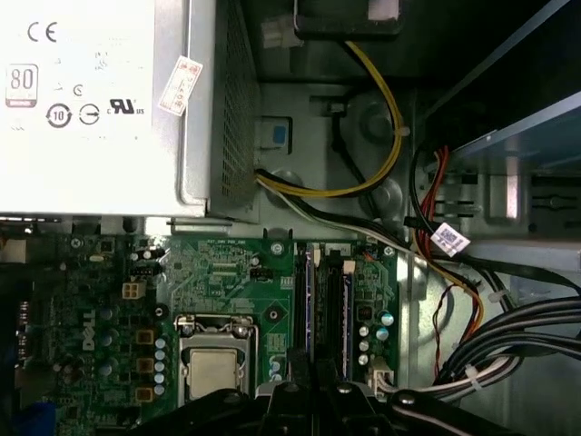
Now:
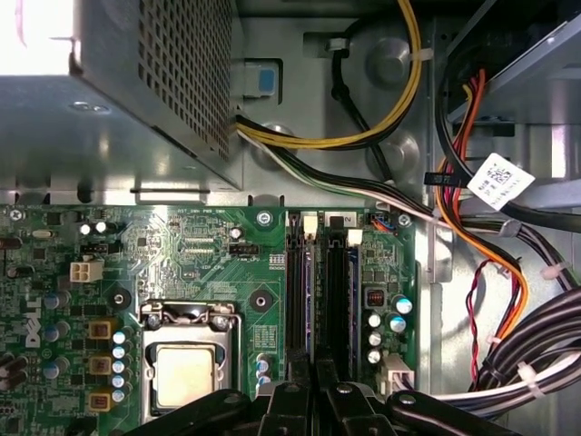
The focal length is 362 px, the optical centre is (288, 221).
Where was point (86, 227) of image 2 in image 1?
[135, 255]
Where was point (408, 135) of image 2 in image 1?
[393, 182]
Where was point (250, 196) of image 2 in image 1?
[265, 229]
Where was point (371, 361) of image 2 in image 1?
[361, 363]
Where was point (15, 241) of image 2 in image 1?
[75, 264]
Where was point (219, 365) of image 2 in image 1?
[240, 365]
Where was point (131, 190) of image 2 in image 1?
[167, 222]
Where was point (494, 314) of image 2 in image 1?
[459, 325]
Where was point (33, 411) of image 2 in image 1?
[88, 401]
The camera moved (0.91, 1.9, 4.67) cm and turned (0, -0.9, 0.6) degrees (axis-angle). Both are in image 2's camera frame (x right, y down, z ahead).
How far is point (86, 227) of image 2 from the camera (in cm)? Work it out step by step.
Same point in image 1: (135, 255)
Lens distortion: small
With the camera's turn undone = (135, 255) rotated by (0, 0.9, -0.6) degrees = (142, 256)
Parallax in x = 142 - 86 = 56 px
Pixels from centre = 142 - 288 = -146 px
Depth = (focal length * move right - pixels from centre * move ahead) / parallax = (362 * 0.91 - (-146) * 4.67) / 56 = (329.42 - (-681.82)) / 56 = 1011.24 / 56 = 18.1 cm
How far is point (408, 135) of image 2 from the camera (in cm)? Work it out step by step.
Same point in image 1: (393, 182)
Lens distortion: small
With the camera's turn undone = (393, 182) rotated by (0, 0.9, -0.6) degrees = (399, 181)
Parallax in y = 181 - 135 = 46 px
Pixels from centre = 181 - 221 = -40 px
Depth = (focal length * move down - pixels from centre * move ahead) / parallax = (362 * 1.9 - (-40) * 4.67) / 46 = (687.8 - (-186.8)) / 46 = 874.6 / 46 = 19.0 cm
